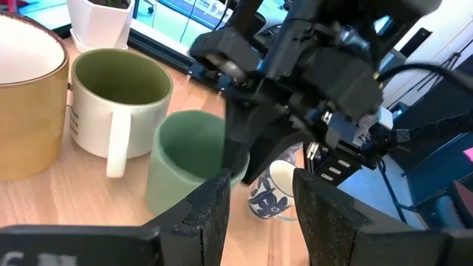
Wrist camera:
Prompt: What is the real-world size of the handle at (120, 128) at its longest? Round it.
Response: Approx. 7 cm.

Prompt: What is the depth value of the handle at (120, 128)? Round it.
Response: Approx. 22 cm.

